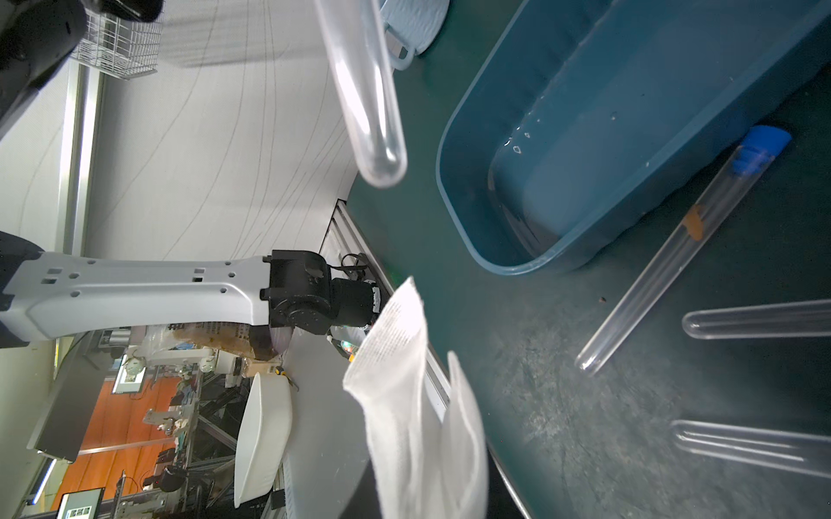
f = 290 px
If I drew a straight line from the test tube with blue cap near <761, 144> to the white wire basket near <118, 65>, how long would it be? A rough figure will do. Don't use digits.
Sixty-seven centimetres
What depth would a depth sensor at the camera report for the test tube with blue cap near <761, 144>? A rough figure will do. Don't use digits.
Fifteen centimetres
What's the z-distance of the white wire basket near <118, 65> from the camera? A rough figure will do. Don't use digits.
Forty centimetres
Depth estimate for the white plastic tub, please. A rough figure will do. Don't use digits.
Fifty-six centimetres
